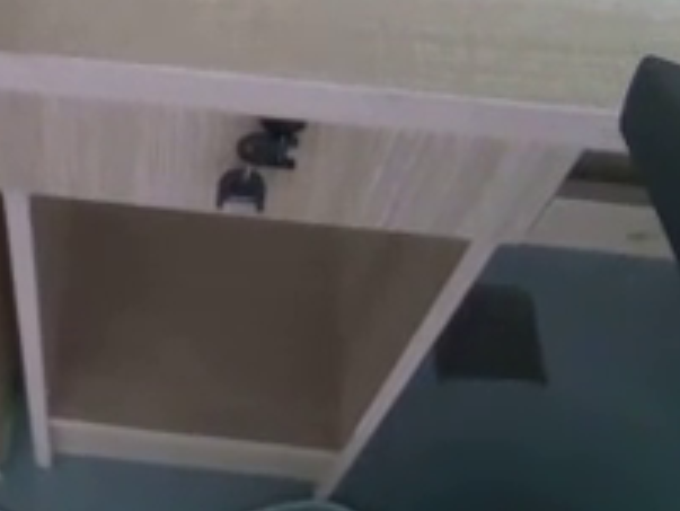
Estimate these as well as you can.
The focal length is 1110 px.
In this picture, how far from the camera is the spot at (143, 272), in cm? 107.7 centimetres.
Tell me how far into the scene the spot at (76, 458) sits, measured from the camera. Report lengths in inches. 43.7 inches.
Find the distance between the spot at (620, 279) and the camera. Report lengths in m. 1.346 metres.
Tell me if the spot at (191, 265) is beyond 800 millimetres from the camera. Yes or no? Yes.
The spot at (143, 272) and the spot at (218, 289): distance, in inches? 2.9 inches.
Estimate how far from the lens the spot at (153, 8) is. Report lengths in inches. 19.3 inches.
